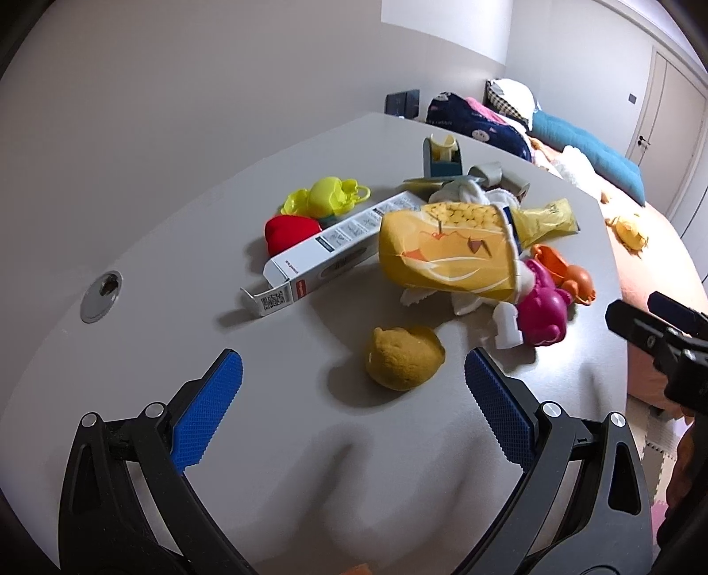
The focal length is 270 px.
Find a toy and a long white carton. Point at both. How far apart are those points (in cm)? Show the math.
Toy: pixel (404, 358), depth ≈ 13.4 cm
Long white carton: pixel (296, 272), depth ≈ 17.3 cm
Offset in the image plane ≈ 7.7 cm
Depth offset = 17.3 - 13.4 = 3.9 cm
Straight-line distance = √(offset in the image plane² + depth offset²) = √(7.7² + 3.9²) = 8.6 cm
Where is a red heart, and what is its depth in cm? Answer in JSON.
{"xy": [283, 230], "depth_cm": 20.4}
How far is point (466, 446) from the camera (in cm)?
12.6
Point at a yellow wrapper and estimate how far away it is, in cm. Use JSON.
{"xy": [448, 246], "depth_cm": 15.8}
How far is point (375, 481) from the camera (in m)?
0.116
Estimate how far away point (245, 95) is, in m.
0.260
